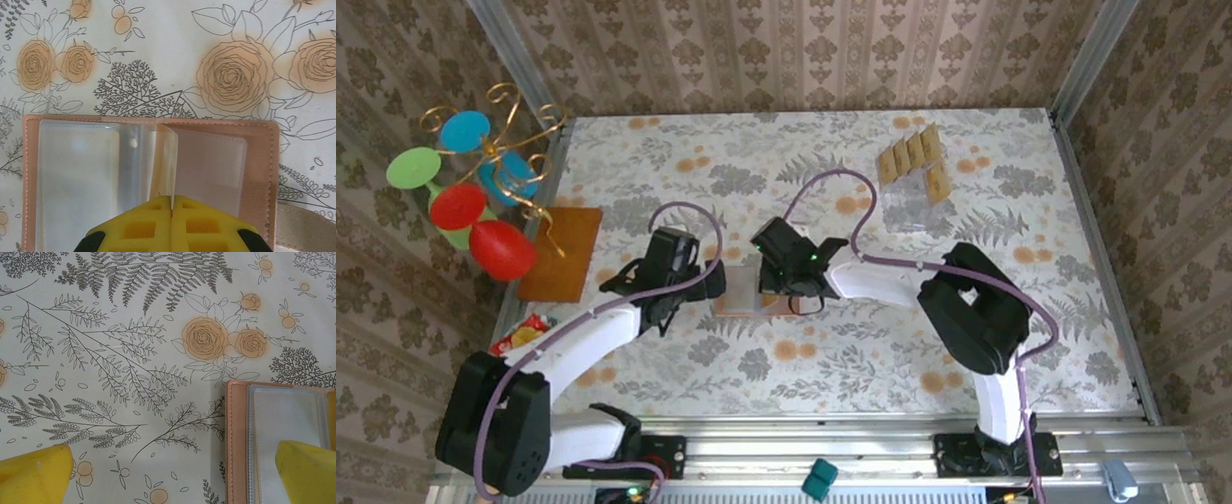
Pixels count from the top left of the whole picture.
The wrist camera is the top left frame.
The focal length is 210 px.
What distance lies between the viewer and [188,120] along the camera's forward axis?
12.3 centimetres

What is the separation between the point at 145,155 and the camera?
5.11 inches

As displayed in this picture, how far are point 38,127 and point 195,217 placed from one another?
0.456 feet

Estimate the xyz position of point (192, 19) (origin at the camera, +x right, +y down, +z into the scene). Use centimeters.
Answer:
(1.4, -6.1, 12.2)

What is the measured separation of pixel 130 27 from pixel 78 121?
0.231 feet

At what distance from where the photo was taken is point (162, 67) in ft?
0.421

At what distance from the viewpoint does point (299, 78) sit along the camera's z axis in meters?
0.104

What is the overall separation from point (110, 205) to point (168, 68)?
0.297ft

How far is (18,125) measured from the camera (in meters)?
0.170

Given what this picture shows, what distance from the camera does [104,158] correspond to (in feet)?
0.435

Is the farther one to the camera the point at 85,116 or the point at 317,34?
the point at 85,116

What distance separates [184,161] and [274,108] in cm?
5.5

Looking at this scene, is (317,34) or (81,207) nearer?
(317,34)

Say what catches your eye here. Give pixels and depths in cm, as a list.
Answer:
- card holder (254, 159): 10.9 cm

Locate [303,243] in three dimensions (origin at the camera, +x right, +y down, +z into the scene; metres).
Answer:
(0.065, 0.056, 0.101)

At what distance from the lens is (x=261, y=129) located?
109mm

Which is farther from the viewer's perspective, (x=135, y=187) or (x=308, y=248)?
(x=135, y=187)

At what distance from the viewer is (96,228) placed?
6.6 cm
